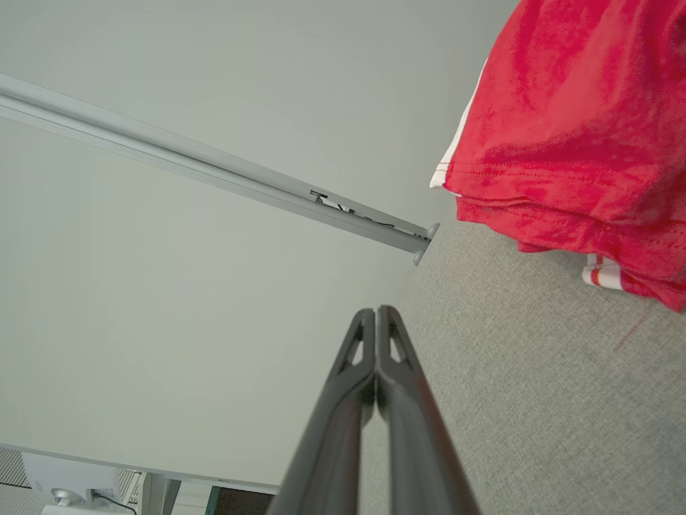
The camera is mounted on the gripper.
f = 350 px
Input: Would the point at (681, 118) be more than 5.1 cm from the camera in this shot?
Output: Yes
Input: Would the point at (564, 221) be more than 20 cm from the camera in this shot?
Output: No
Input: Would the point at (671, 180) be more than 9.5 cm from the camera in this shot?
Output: Yes
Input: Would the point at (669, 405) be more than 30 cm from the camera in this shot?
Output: No
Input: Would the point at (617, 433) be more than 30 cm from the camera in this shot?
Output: No
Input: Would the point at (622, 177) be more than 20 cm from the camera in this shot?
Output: No
